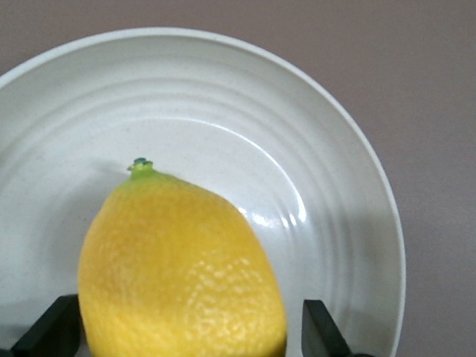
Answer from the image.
Give the depth of the lemon at (184, 292) relative to the camera. About 10.1 centimeters.
